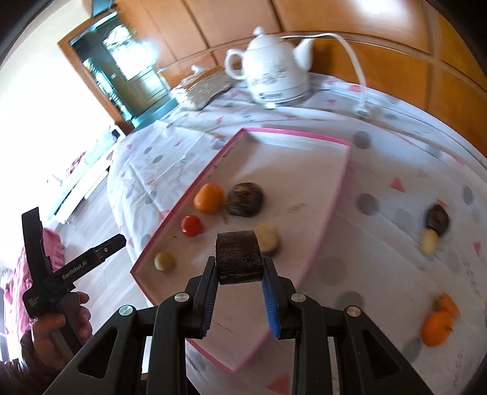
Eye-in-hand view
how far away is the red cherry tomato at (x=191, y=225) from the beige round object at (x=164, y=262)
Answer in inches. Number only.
2.3
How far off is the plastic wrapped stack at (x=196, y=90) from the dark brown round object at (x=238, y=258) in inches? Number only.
22.1
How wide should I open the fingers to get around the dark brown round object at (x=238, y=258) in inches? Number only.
1.1
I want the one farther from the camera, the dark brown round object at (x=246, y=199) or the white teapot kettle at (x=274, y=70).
white teapot kettle
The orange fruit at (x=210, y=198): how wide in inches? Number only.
1.4
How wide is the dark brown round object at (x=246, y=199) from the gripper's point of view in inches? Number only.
1.8
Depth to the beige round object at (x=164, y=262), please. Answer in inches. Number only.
8.5
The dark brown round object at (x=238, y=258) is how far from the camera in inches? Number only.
4.3
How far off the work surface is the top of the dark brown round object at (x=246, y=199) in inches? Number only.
1.1
